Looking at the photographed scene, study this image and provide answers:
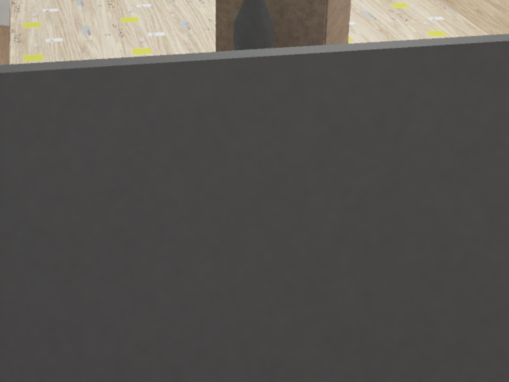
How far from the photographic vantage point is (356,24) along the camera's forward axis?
2266 mm

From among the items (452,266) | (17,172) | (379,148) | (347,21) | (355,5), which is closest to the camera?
(17,172)

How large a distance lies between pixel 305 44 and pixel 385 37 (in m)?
0.529

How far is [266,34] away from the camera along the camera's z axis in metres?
1.626

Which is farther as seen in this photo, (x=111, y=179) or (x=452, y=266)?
(x=452, y=266)

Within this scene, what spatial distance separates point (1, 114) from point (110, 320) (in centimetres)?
24.6

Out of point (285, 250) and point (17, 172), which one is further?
point (285, 250)

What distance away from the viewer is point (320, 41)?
1693 mm

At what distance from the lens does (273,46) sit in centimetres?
172.3

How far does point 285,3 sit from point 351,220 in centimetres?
85.2

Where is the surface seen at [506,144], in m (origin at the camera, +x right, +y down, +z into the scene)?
(0.258, -0.048, 0.917)

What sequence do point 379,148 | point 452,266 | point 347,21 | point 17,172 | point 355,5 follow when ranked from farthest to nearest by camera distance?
point 355,5, point 347,21, point 452,266, point 379,148, point 17,172

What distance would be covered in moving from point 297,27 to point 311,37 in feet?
0.109

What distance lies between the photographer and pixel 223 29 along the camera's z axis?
1737 millimetres

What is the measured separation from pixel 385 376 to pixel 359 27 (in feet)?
4.494

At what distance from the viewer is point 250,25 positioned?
1614 millimetres

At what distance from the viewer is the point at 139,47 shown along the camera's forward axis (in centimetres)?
208.1

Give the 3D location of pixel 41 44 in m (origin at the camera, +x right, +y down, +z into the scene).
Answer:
(-0.496, -0.342, 2.088)

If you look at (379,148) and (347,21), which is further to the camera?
(347,21)

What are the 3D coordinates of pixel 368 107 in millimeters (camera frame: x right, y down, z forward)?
(110, -81, 859)

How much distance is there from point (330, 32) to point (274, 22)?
0.111 metres

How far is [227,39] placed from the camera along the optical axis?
1.743m

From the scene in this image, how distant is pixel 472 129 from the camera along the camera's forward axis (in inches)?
35.39
